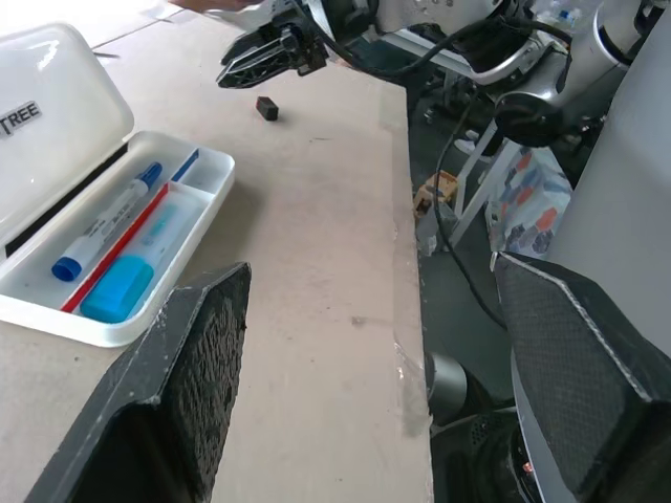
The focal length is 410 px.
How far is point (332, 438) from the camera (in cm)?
20.7
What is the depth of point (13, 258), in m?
0.218
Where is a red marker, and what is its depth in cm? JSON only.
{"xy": [115, 248], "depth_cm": 24.7}
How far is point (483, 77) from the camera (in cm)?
35.7
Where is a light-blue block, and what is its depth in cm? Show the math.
Position in the image: (115, 288)
Opposite edges: (102, 278), (135, 304)
Span in the image = √((135 − 102)² + (304 − 278)²) = 42 px
Actual span ≈ 2.4 cm
Distance = focal length × actual span ÷ span in the image = 410 × 2.4 ÷ 42 = 23.4 cm
